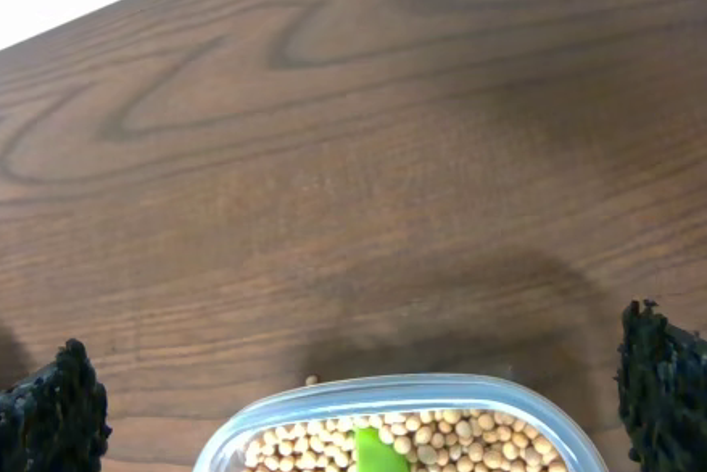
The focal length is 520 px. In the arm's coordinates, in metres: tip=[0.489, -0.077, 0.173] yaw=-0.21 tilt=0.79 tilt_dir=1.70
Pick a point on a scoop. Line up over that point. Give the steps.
Scoop: at (384, 459)
Going straight down, the gripper lands at: (436, 373)
Error right in the picture ≈ -0.027 m
Error up in the picture ≈ -0.035 m
Picture right, in the arm's axes = (cos(yaw), sin(yaw)) = (cos(-0.21), sin(-0.21)) = (0.978, -0.208)
Picture up, in the arm's axes = (-sin(yaw), cos(yaw)) = (0.208, 0.978)
Move = error right · picture right + error up · picture up = -0.027 · (0.978, -0.208) + (-0.035) · (0.208, 0.978) = (-0.034, -0.029) m
New position = tip + move = (0.489, -0.077) + (-0.034, -0.029) = (0.455, -0.106) m
Distance to move = √((-0.034)² + (-0.029)²) = 0.045 m
Already lined up (within 0.02 m)? 0.045 ≥ 0.02, so no
